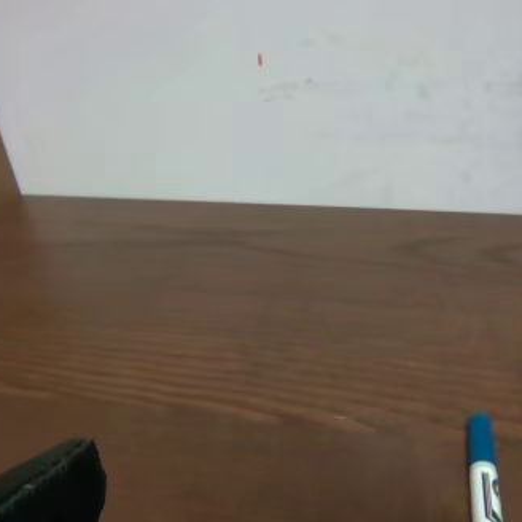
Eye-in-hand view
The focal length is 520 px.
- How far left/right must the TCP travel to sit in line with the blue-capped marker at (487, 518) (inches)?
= right 2.9
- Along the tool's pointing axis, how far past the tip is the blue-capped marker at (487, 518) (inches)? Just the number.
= 4.1
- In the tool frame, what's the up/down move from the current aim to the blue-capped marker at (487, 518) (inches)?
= down 5.4
